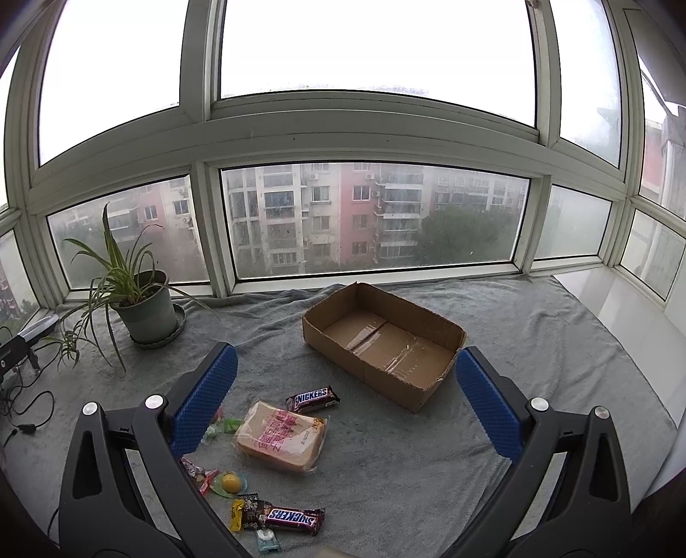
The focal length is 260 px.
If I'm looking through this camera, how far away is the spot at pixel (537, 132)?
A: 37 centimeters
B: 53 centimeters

B

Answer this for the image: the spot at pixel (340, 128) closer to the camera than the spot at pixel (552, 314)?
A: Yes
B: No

A

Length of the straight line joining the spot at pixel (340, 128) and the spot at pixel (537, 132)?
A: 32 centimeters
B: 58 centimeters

B

